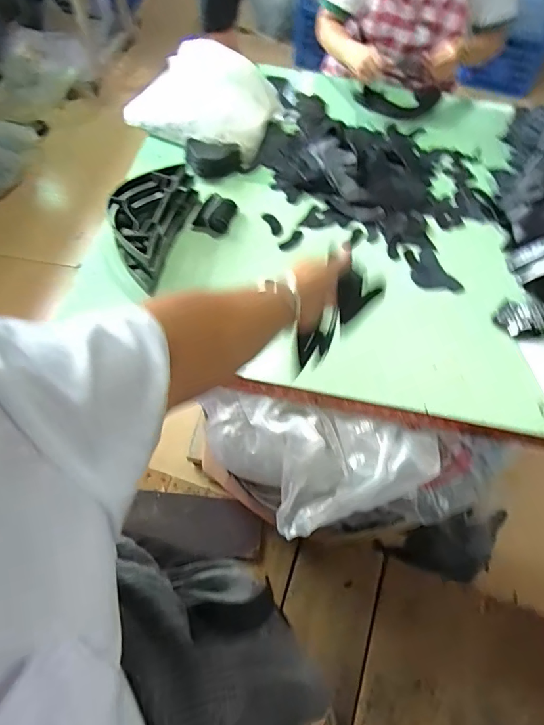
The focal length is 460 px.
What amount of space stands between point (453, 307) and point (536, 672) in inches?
36.09

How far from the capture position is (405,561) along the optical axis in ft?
4.496

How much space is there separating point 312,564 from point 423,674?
365 millimetres

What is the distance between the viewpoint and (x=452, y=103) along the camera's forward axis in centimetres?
131.1

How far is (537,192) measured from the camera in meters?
1.013

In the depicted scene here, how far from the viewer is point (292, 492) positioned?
85.9cm

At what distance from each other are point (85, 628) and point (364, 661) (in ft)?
3.958

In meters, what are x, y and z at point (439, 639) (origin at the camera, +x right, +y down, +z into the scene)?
(0.425, 0.704, 1.170)

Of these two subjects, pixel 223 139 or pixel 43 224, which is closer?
pixel 223 139

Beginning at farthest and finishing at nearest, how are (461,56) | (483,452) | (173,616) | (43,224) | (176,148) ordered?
(43,224)
(461,56)
(176,148)
(483,452)
(173,616)

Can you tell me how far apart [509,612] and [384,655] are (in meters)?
0.335

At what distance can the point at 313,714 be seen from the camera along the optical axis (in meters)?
1.080

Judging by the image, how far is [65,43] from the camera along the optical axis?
2.088 meters

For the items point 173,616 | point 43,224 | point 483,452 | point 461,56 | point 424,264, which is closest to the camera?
point 173,616

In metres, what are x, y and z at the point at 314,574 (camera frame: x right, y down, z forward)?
(0.113, 0.569, 1.233)

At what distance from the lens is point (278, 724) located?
1.076 meters

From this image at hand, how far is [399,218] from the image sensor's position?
3.450 feet

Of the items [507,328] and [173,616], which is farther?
[507,328]

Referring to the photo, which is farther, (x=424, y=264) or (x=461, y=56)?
(x=461, y=56)

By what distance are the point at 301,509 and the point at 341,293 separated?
0.444 meters

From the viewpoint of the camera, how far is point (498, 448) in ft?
2.937

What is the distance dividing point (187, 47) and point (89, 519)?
130.4 centimetres

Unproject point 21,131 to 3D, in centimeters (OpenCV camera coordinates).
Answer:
(-101.2, -93.5, 185.9)
